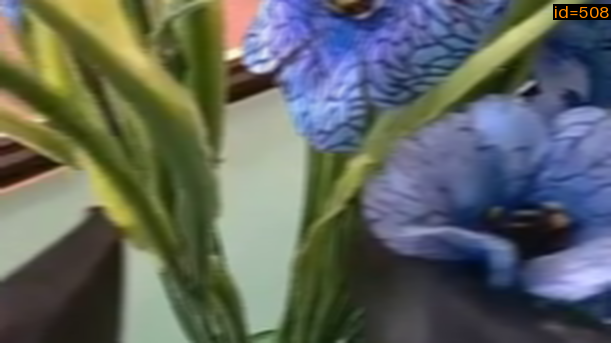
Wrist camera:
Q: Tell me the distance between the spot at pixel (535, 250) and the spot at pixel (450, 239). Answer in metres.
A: about 0.010 m
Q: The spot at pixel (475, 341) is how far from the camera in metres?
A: about 0.077 m
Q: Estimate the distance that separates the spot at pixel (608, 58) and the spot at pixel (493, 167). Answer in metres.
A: about 0.029 m
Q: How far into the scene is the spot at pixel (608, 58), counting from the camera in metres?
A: about 0.102 m
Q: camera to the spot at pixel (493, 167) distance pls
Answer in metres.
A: about 0.086 m
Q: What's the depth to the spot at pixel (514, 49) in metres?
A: about 0.091 m
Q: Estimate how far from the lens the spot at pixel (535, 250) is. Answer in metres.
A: about 0.086 m
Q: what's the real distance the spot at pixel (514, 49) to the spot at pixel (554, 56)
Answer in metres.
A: about 0.011 m
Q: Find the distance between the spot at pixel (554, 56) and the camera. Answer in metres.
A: about 0.099 m
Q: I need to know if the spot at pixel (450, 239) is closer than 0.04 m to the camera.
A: no
